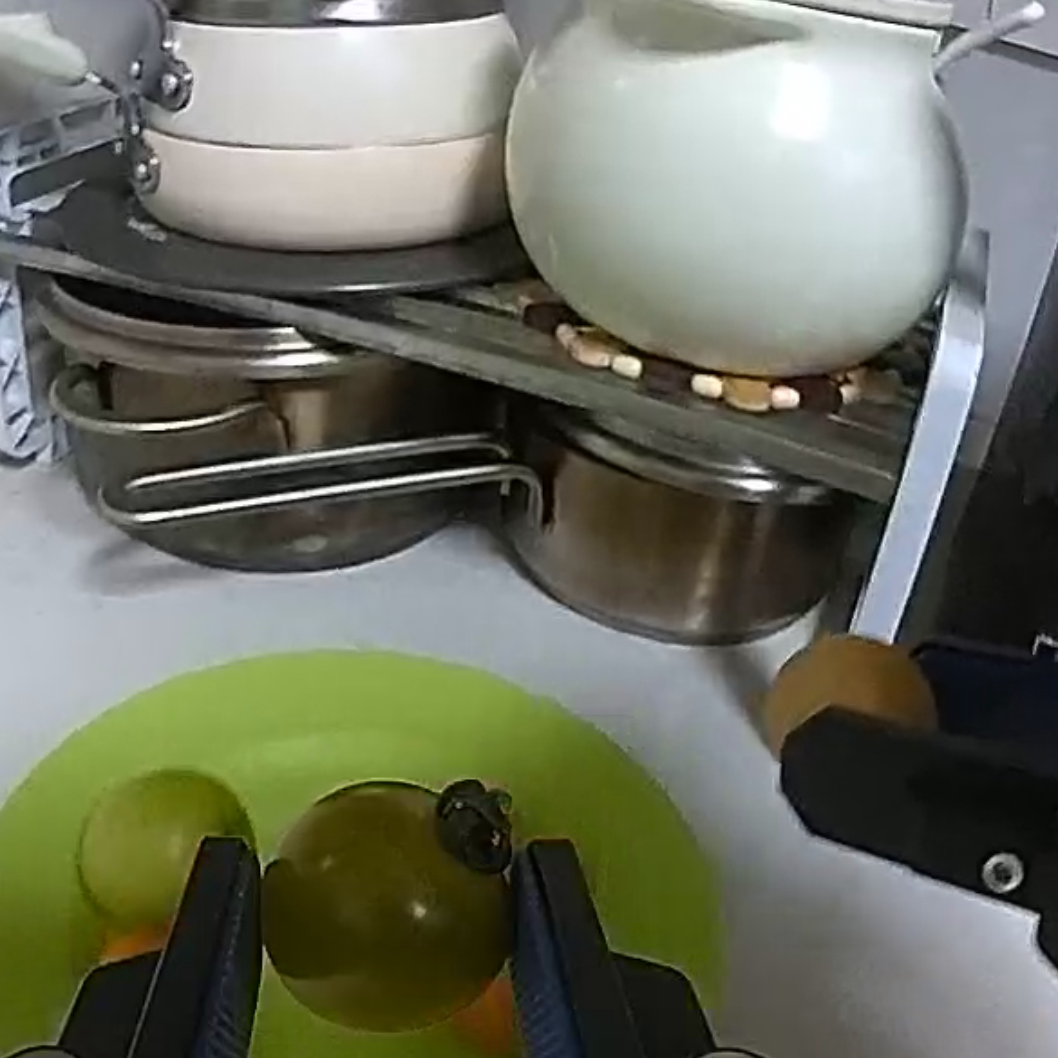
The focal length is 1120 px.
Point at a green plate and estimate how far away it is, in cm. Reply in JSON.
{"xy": [588, 809], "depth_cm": 34.9}
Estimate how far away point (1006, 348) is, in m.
0.464
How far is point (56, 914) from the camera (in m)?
0.308
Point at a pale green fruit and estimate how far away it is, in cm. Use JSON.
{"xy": [154, 836], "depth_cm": 29.2}
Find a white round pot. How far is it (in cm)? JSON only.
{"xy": [733, 194], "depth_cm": 29.1}
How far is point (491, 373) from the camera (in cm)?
36.0
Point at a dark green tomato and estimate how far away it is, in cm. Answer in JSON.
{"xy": [380, 908], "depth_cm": 11.0}
